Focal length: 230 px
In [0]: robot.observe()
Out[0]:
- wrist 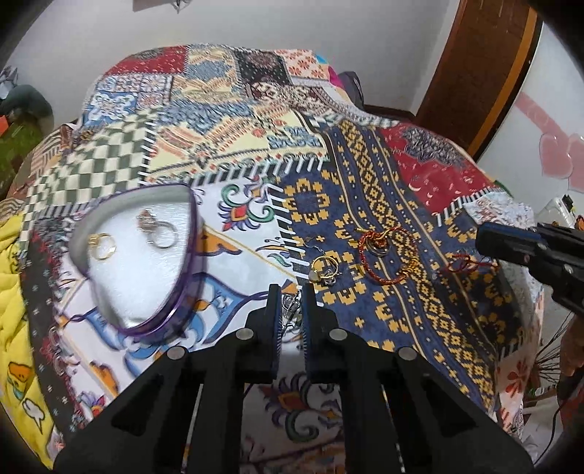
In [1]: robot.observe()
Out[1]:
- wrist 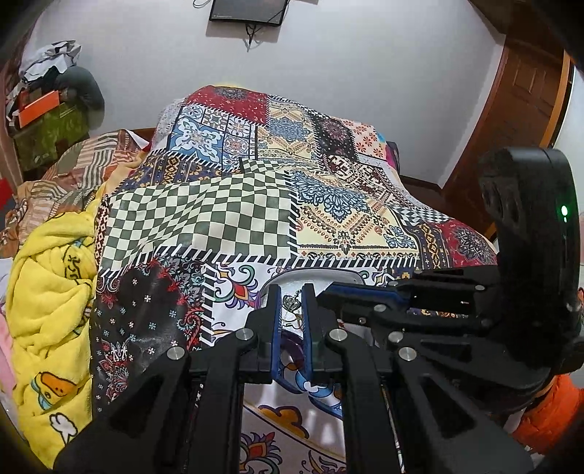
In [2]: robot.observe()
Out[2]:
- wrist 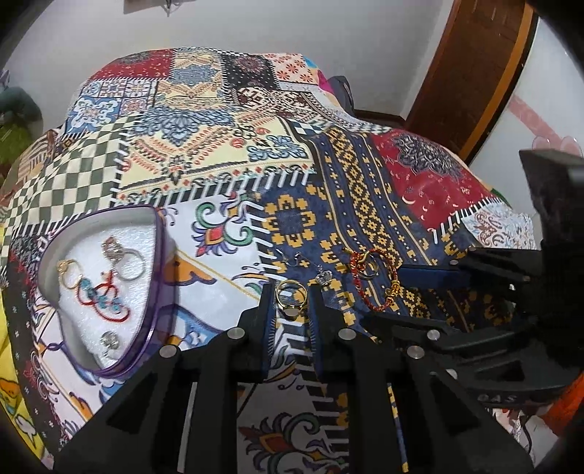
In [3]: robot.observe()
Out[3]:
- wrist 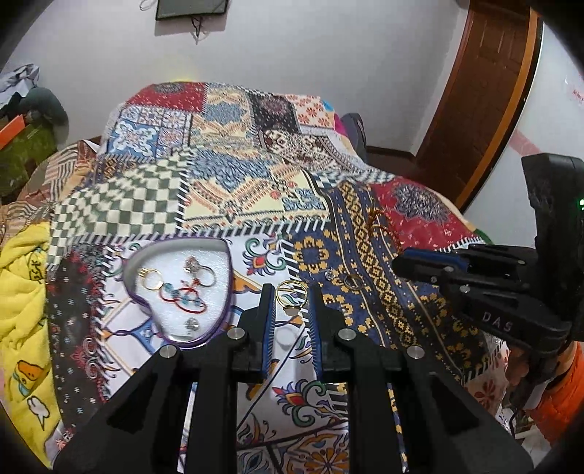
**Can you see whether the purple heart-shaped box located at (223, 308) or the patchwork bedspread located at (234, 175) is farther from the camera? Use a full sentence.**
Of the purple heart-shaped box located at (223, 308) and the patchwork bedspread located at (234, 175), the one farther from the camera is the patchwork bedspread.

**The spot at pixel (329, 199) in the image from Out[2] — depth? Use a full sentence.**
In camera coordinates, the spot at pixel (329, 199) in the image from Out[2] has a depth of 0.189 m.

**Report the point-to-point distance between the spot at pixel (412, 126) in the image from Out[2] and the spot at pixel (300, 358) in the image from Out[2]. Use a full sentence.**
The distance from the spot at pixel (412, 126) in the image from Out[2] to the spot at pixel (300, 358) in the image from Out[2] is 2.235 m.

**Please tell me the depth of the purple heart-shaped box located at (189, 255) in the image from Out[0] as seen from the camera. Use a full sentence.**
The purple heart-shaped box located at (189, 255) in the image from Out[0] is at a depth of 0.113 m.

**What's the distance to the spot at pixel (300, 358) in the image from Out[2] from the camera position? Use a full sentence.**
The spot at pixel (300, 358) in the image from Out[2] has a depth from the camera of 0.114 m.

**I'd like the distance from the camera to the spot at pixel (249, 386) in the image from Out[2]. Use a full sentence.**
The distance between the lens and the spot at pixel (249, 386) in the image from Out[2] is 0.098 m.

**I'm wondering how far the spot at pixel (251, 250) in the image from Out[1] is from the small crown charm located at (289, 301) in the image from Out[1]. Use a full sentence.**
The spot at pixel (251, 250) in the image from Out[1] lies at a distance from the small crown charm located at (289, 301) in the image from Out[1] of about 0.070 m.

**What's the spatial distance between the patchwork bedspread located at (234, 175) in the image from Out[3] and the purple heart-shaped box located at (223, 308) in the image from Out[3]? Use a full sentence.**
The Euclidean distance from the patchwork bedspread located at (234, 175) in the image from Out[3] to the purple heart-shaped box located at (223, 308) in the image from Out[3] measures 0.178 m.

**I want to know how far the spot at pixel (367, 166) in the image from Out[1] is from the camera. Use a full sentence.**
The picture puts the spot at pixel (367, 166) in the image from Out[1] at a depth of 0.636 m.

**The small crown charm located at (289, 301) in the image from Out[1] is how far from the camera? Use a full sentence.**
By my estimate, the small crown charm located at (289, 301) in the image from Out[1] is 0.181 m from the camera.

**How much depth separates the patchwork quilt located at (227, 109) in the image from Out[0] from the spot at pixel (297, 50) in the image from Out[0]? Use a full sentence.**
Seen from the camera, the spot at pixel (297, 50) in the image from Out[0] lies further off than the patchwork quilt located at (227, 109) in the image from Out[0] by about 0.362 m.

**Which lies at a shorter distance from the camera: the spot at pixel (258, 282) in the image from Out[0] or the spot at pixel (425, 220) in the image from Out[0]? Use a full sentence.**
Of the spot at pixel (425, 220) in the image from Out[0] and the spot at pixel (258, 282) in the image from Out[0], the one nearer the lens is the spot at pixel (258, 282) in the image from Out[0].

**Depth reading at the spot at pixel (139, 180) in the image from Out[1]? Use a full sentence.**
Relative to the camera, the spot at pixel (139, 180) in the image from Out[1] sits at a depth of 0.326 m.

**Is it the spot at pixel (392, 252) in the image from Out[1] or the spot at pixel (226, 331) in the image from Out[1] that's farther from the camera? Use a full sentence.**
Of the spot at pixel (392, 252) in the image from Out[1] and the spot at pixel (226, 331) in the image from Out[1], the one sitting further away is the spot at pixel (392, 252) in the image from Out[1].

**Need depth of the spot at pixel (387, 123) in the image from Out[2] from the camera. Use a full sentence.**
The distance between the lens and the spot at pixel (387, 123) in the image from Out[2] is 1.765 m.

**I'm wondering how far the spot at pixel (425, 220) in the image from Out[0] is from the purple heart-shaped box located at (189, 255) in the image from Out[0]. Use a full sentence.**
The distance from the purple heart-shaped box located at (189, 255) in the image from Out[0] to the spot at pixel (425, 220) in the image from Out[0] is 0.214 m.

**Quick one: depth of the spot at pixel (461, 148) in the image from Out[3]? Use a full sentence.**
The camera sees the spot at pixel (461, 148) in the image from Out[3] at a depth of 1.380 m.

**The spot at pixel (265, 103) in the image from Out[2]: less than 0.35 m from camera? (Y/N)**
N

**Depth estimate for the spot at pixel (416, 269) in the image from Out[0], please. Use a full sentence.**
The depth at the spot at pixel (416, 269) in the image from Out[0] is 0.173 m.

